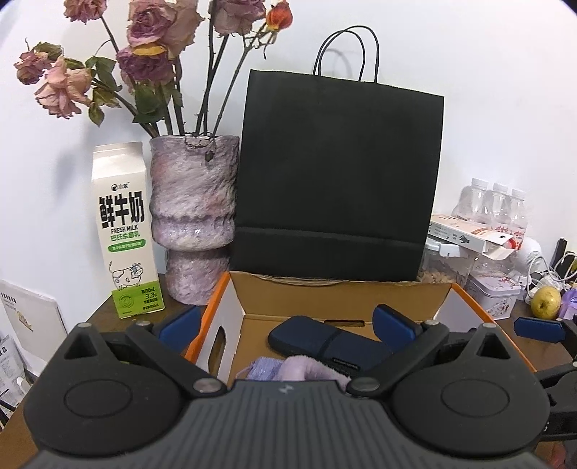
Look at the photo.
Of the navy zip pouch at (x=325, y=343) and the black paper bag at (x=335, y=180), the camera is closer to the navy zip pouch.
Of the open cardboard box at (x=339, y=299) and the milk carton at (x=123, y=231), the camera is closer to the milk carton.
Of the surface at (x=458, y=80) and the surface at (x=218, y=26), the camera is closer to the surface at (x=218, y=26).
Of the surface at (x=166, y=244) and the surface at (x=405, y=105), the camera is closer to the surface at (x=405, y=105).
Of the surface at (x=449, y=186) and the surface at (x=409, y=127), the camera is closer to the surface at (x=409, y=127).
